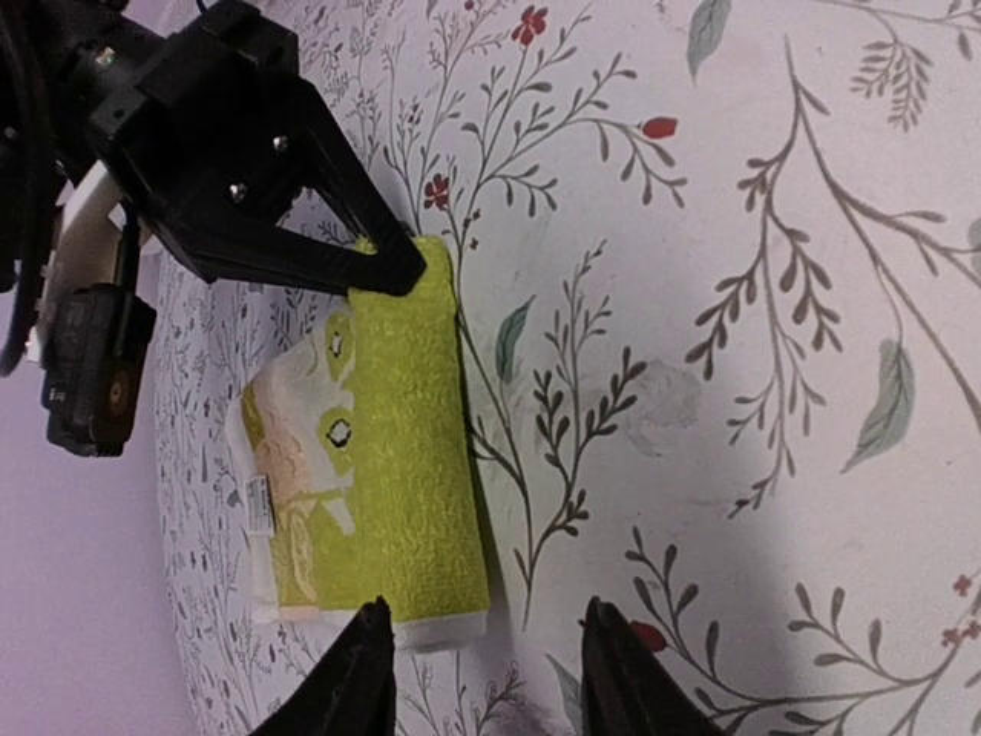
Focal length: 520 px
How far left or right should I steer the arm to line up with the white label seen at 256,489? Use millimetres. It comes to 119mm left.
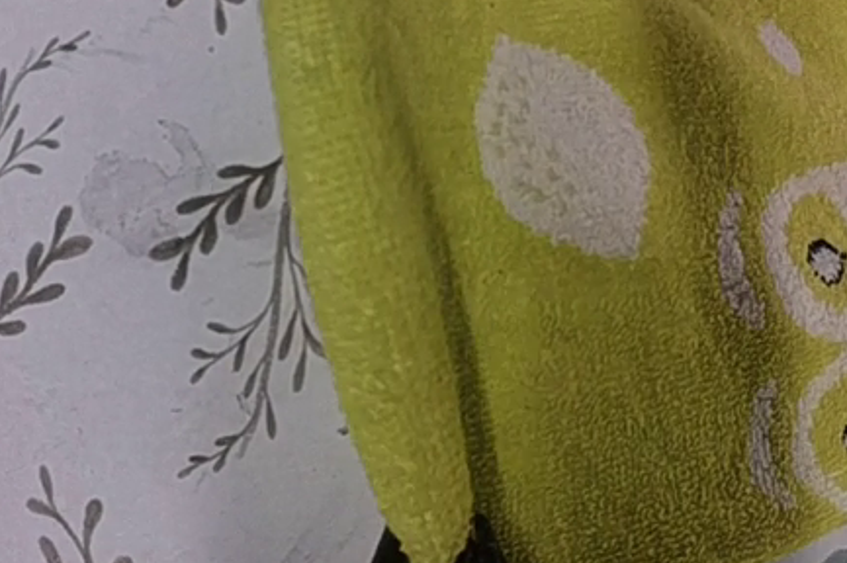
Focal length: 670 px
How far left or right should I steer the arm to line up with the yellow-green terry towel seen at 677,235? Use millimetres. It comes to 43mm right.
